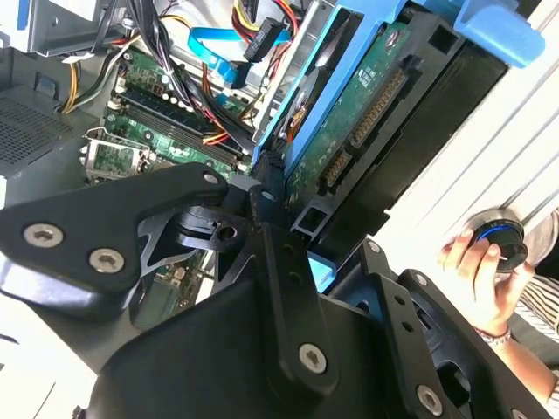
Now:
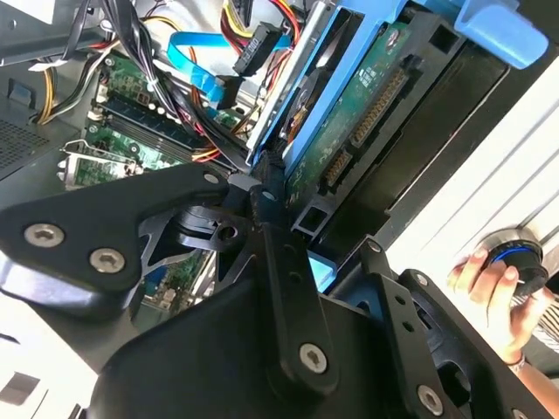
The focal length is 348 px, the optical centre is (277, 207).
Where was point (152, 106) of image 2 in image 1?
[165, 97]
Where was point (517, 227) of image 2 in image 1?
[500, 207]
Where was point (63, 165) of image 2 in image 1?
[84, 150]
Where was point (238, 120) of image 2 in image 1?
[242, 109]
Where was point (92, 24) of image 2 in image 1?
[113, 23]
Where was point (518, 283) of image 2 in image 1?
[500, 259]
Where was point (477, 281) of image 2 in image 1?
[463, 258]
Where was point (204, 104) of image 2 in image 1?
[214, 93]
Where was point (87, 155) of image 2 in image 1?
[106, 142]
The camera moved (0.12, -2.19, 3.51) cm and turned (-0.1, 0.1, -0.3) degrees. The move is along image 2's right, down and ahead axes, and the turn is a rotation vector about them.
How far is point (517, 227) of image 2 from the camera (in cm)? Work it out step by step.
Match in image 1: (500, 207)
Lens distortion: small
Without the rotation = (500, 207) rotated by (0.1, -0.1, 0.3) degrees = (499, 208)
Parallax in y = 208 - 227 = -19 px
Pixels from centre = 208 - 207 = 1 px
Depth = (focal length · move down - pixels from centre · move ahead) / parallax = (348 · (-2.19) - 1 · 3.51) / (-19) = (-762.12 - 3.51) / (-19) = -765.63 / (-19) = 40.3 cm
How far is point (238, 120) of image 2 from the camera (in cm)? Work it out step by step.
Match in image 1: (242, 109)
Lens distortion: small
Without the rotation = (242, 109) rotated by (0.1, -0.1, 0.3) degrees = (242, 108)
Parallax in y = 108 - 120 = -12 px
Pixels from centre = 108 - 207 = -99 px
Depth = (focal length · move down - pixels from centre · move ahead) / parallax = (348 · (-2.19) - (-99) · 3.51) / (-12) = (-762.12 - (-347.49)) / (-12) = -414.63 / (-12) = 34.6 cm
